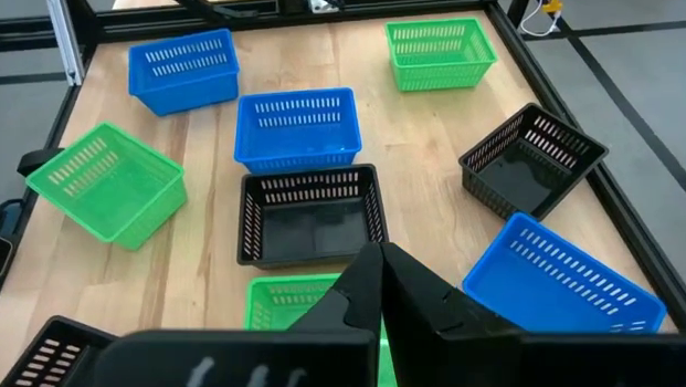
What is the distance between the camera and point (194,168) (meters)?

0.477 meters

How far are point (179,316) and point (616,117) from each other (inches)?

72.7 inches

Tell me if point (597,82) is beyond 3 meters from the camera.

no

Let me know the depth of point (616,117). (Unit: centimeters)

154.3 centimeters

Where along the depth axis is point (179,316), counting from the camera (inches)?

14.6 inches

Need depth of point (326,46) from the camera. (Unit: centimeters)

61.0 centimeters

